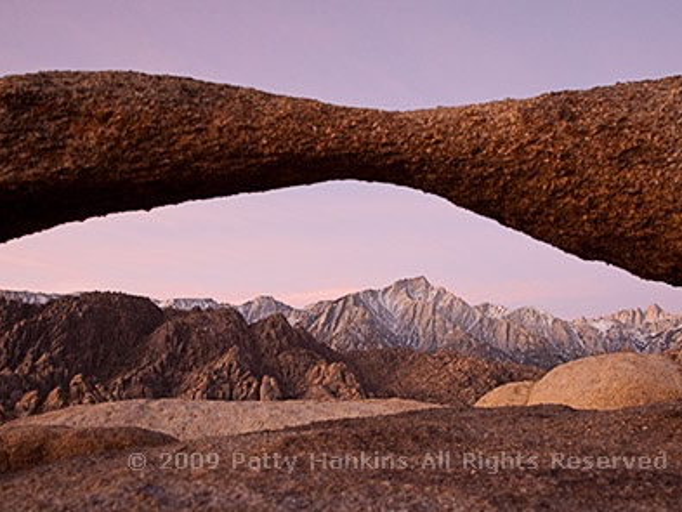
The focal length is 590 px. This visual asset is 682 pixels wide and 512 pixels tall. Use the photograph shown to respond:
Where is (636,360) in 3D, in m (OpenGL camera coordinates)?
(6.26, -2.21, -11.91)

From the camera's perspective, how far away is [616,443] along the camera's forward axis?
202 inches

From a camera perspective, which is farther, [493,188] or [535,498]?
[493,188]

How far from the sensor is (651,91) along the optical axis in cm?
487

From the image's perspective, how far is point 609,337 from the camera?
186 feet

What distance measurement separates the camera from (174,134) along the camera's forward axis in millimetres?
5214

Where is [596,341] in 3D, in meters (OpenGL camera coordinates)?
(25.09, -8.38, -55.65)

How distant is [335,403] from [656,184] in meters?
11.0

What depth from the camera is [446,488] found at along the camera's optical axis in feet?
12.8

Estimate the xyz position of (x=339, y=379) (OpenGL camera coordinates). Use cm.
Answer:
(-3, -610, -2945)

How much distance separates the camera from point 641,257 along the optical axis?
4.93 meters

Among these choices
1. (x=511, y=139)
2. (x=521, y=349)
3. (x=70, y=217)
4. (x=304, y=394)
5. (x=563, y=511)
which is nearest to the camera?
(x=563, y=511)

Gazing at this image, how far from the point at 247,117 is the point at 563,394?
32.6 ft

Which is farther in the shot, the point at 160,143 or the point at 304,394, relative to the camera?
the point at 304,394

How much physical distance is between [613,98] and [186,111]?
3.69 m

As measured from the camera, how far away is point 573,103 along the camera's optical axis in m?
4.96

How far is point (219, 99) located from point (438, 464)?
3.61 metres

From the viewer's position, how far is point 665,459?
15.1 ft

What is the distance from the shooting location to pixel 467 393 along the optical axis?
28719 millimetres

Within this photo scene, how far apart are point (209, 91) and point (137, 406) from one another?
407 inches

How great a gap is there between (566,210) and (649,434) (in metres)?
2.33

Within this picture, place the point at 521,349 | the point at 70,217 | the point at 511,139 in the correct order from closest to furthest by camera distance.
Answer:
the point at 511,139 → the point at 70,217 → the point at 521,349

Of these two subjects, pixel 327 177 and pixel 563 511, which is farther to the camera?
pixel 327 177
